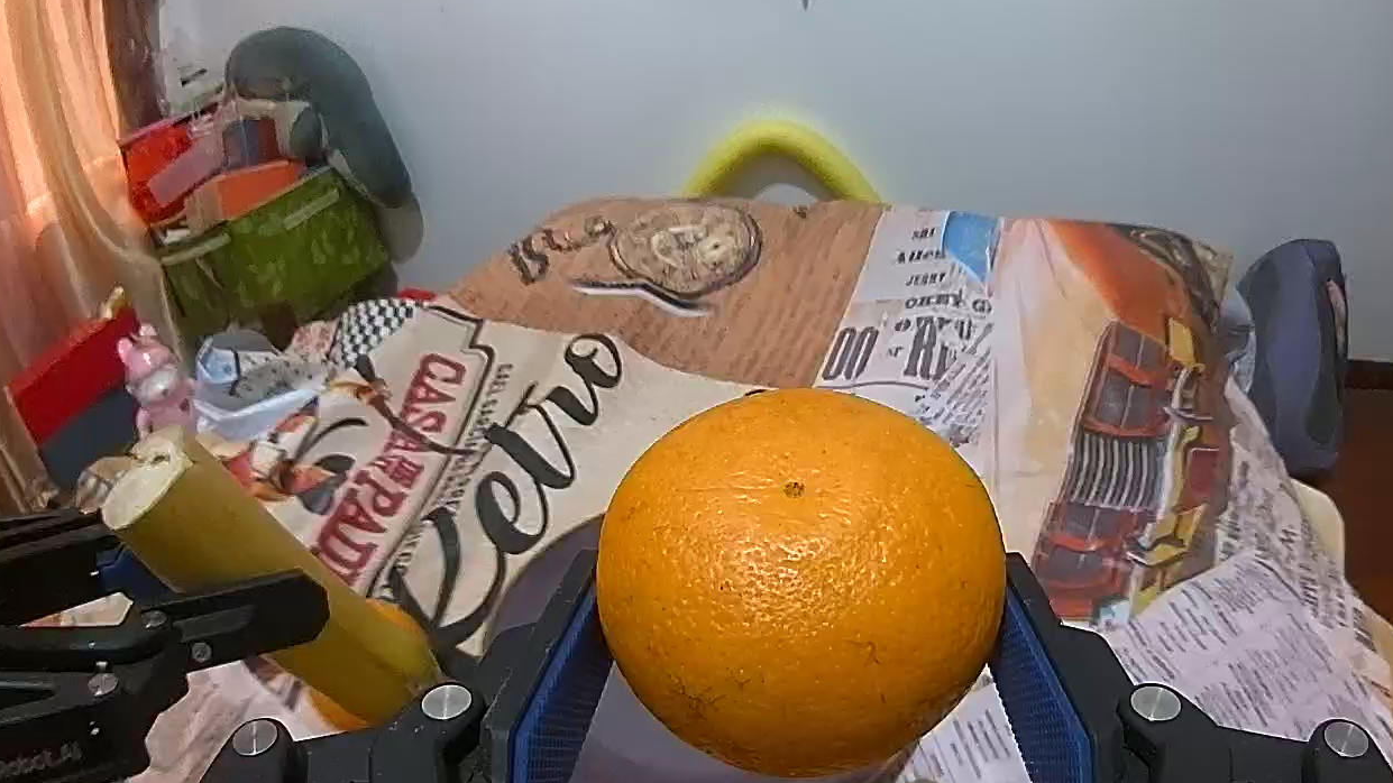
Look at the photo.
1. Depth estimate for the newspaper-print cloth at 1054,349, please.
approx. 0.426 m
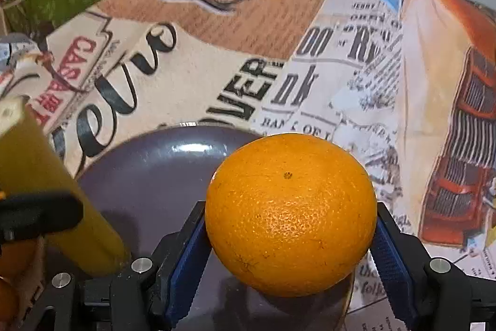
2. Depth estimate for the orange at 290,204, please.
approx. 0.083 m
